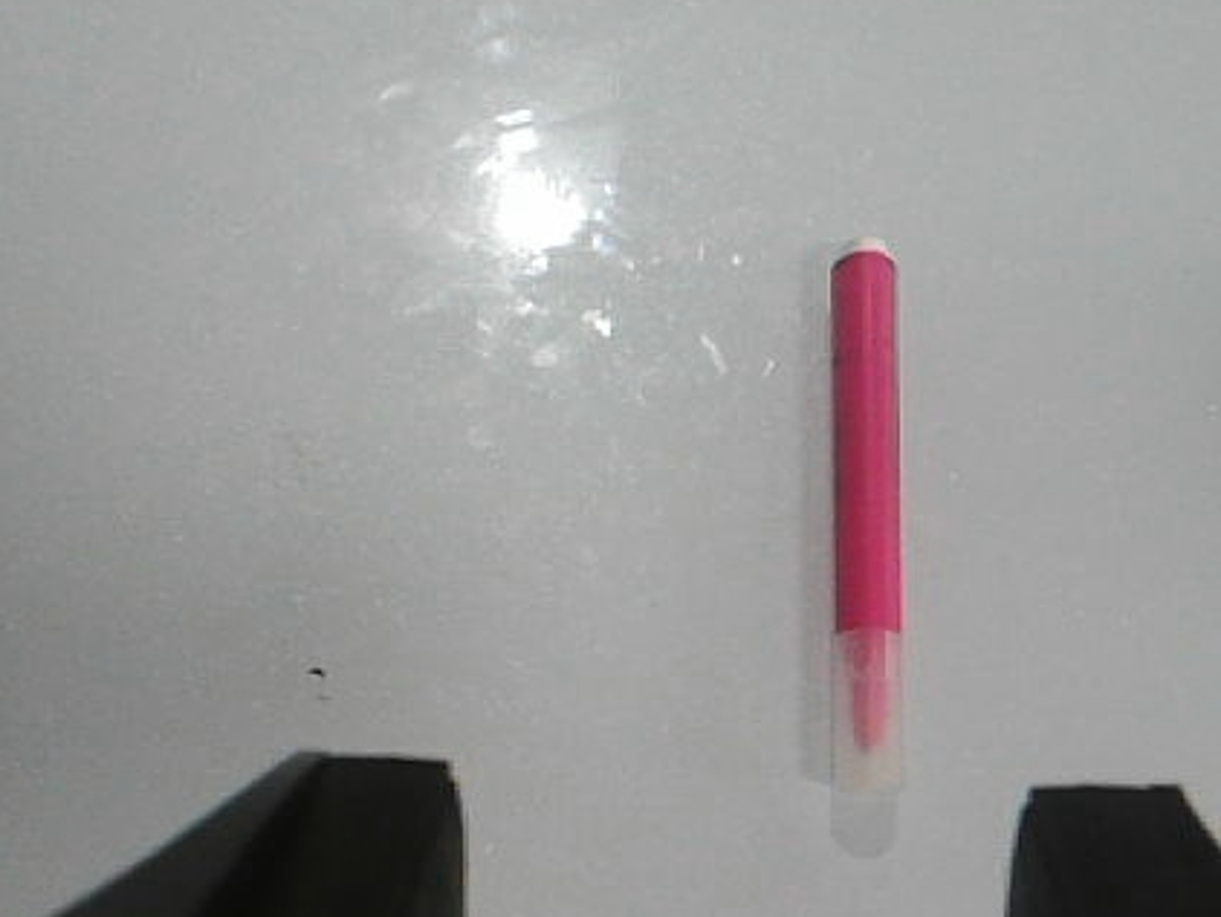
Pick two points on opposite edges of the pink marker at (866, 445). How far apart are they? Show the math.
True size ≈ 12.8 cm
Endpoints: (865, 241), (868, 788)
Apparent size = sqrt((868 - 865)^2 + (788 - 241)^2) = 547 px
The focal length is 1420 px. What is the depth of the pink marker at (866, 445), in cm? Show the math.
Depth = focal length * true size / apparent size = 1420 * 12.8 / 547 = 33.2 cm
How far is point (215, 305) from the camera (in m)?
0.330
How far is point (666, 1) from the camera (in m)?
0.368
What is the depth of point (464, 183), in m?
0.346
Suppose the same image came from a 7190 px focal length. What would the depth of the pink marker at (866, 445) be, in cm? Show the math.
Depth = focal length * true size / apparent size = 7190 * 12.8 / 547 = 168.2 cm
